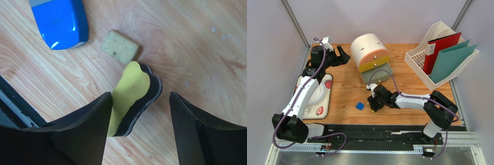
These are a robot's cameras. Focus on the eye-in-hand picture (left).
### I'm aiming for the tan eraser seen at (120, 47): left or right from here?
Left

### How much farther forward along the gripper's axis is the tan eraser seen at (120, 47) than the fingertips? A rough figure will do.
30 mm

### Tell me if the tool tip is pointed at the blue block seen at (60, 19) with no more than 40 mm of miss.
No

